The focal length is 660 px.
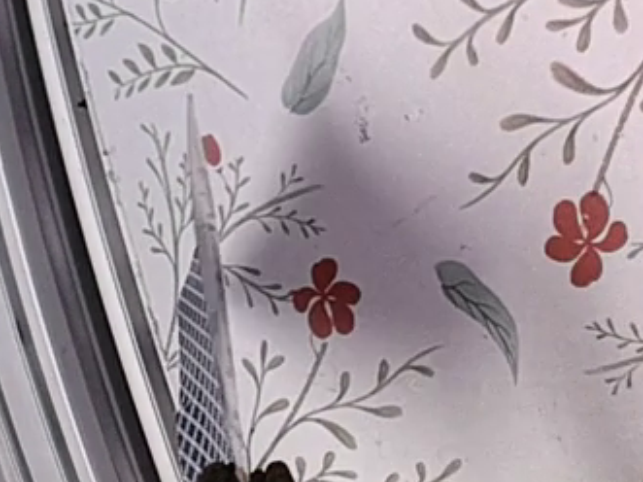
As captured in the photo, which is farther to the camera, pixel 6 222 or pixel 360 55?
pixel 6 222

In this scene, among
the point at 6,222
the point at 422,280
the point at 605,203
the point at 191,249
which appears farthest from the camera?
the point at 6,222

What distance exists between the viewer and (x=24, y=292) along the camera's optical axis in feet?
0.697

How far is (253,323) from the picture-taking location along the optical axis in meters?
0.172

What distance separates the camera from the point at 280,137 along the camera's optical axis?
0.160 metres

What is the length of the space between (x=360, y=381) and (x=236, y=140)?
6.8 centimetres

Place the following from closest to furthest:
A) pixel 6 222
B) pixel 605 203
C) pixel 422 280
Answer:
pixel 605 203
pixel 422 280
pixel 6 222

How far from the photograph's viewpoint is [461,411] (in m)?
0.151

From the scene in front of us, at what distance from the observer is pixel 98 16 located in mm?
179

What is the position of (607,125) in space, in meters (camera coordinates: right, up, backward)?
(0.059, 0.022, -0.127)

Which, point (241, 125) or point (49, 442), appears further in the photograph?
point (49, 442)

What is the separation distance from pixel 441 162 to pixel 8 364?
17.4 centimetres

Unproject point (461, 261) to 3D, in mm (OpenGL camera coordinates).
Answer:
(31, -5, -145)

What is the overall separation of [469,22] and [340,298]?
0.231 feet

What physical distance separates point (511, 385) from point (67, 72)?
0.580 feet

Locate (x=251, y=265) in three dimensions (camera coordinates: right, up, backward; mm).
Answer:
(-18, -6, -169)

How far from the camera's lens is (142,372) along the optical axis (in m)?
0.220

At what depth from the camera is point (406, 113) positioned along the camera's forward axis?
145mm

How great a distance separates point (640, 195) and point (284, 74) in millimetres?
87

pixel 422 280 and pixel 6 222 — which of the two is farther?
pixel 6 222

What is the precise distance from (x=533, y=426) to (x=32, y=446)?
179mm

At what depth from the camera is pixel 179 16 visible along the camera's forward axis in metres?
0.167

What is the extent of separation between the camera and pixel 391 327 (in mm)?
155
